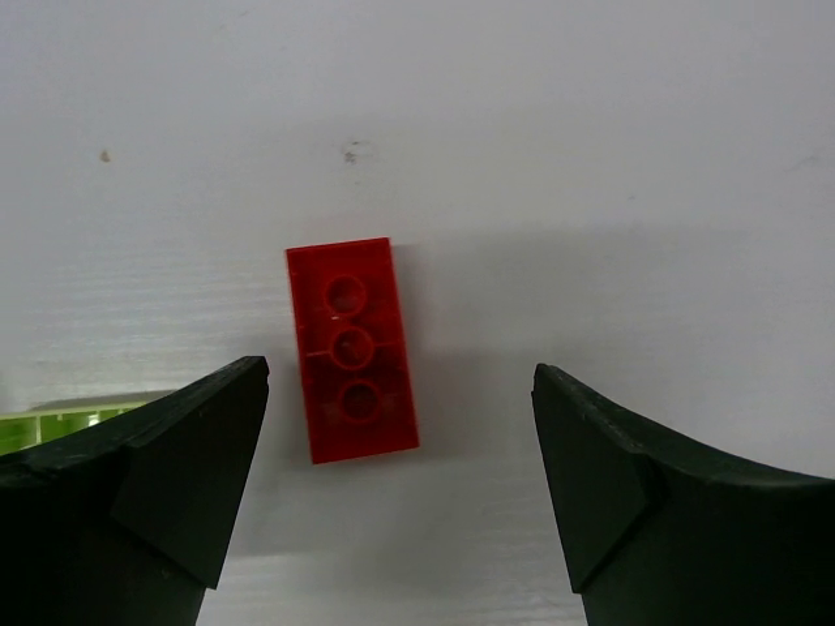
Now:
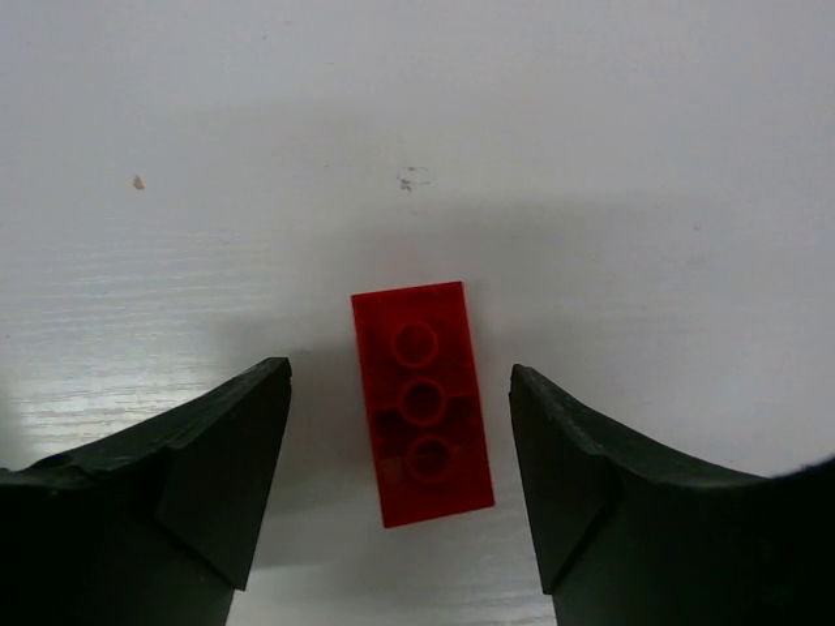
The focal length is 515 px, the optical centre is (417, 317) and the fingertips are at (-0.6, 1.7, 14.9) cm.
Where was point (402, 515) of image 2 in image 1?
[332, 453]
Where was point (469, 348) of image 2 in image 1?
[395, 301]
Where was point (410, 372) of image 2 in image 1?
[340, 322]
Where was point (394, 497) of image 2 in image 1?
[324, 436]
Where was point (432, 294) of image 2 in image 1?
[361, 249]
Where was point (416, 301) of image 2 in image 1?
[346, 256]
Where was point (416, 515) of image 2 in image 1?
[345, 453]
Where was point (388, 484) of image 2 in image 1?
[318, 424]
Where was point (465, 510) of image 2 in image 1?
[391, 450]
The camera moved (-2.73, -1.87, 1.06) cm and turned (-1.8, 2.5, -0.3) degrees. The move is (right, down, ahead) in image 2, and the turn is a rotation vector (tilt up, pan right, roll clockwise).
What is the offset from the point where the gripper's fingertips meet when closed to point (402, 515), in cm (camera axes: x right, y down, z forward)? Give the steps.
In image 1: (332, 453)
Lens distortion: small
Without the rotation = (332, 453) rotated by (1.8, -2.5, 0.3) degrees = (309, 436)
Shift in x = 309 - 402 = -93 px
Pixels from centre = 309 - 417 = -108 px
Depth = (focal length * move right - pixels from centre * move ahead) / shift = (515 * (-2.73) - (-108) * 1.06) / (-93) = (-1405.95 - (-114.48)) / (-93) = -1291.47 / (-93) = 13.9 cm
Right of the camera = (x - centre x) * depth / focal length = (402 - 417) * 13.9 / 515 = -0.4 cm
Down from the camera = (y - centre y) * depth / focal length = (515 - 317) * 13.9 / 515 = 5.3 cm
Offset = (right, down, depth) - fingertips = (-0.4, 5.3, 13.9) - (-0.6, 1.7, 14.9) = (0.2, 3.6, -1.0) cm
Between the fingers? maybe
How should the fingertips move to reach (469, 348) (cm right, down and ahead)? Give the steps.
In image 1: (395, 301)
Lens distortion: small
Without the rotation = (395, 301) rotated by (1.8, -2.5, 0.3) degrees = (373, 285)
Shift in x = 373 - 469 = -96 px
Pixels from centre = 373 - 417 = -44 px
Depth = (focal length * move right - pixels from centre * move ahead) / shift = (515 * (-2.73) - (-44) * 1.06) / (-96) = (-1405.95 - (-46.64)) / (-96) = -1359.31 / (-96) = 14.2 cm
Right of the camera = (x - centre x) * depth / focal length = (469 - 417) * 14.2 / 515 = 1.4 cm
Down from the camera = (y - centre y) * depth / focal length = (348 - 317) * 14.2 / 515 = 0.9 cm
Offset = (right, down, depth) - fingertips = (1.4, 0.9, 14.2) - (-0.6, 1.7, 14.9) = (2.0, -0.8, -0.7) cm
Between the fingers? maybe
